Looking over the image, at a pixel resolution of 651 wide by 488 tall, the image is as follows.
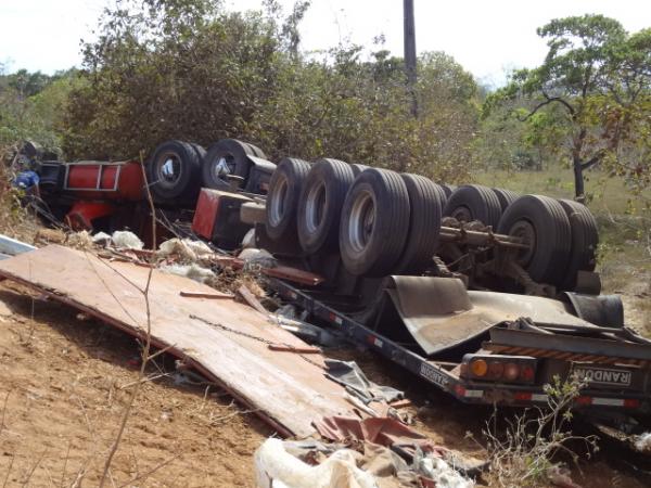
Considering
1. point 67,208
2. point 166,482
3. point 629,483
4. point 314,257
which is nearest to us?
point 166,482

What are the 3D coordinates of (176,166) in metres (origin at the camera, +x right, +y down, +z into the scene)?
(-2.05, -1.06, 11.80)

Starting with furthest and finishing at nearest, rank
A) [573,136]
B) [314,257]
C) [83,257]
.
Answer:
[573,136] > [314,257] > [83,257]

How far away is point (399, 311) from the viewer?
6402 millimetres

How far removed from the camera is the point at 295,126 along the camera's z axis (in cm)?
1487

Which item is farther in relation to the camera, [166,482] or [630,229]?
[630,229]

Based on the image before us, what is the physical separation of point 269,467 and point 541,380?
2600mm

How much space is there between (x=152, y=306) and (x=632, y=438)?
11.4 feet

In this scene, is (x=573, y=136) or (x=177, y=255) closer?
(x=177, y=255)

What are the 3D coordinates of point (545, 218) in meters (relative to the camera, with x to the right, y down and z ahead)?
(1.89, -0.22, 7.41)

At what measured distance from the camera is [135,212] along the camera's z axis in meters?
12.3

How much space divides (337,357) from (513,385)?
1869 millimetres

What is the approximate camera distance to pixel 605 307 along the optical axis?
22.0ft

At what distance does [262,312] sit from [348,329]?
0.77m

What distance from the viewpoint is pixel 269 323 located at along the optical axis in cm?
688

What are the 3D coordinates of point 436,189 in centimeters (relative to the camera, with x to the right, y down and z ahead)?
(91, -45, 704)

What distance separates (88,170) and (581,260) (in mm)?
7448

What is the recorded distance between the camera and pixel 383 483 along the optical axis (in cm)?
402

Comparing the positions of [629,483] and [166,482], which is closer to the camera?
[166,482]

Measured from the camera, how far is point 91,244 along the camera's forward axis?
8.55 meters

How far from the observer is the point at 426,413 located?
19.6ft

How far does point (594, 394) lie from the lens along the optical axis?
222 inches

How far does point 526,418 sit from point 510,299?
90 cm
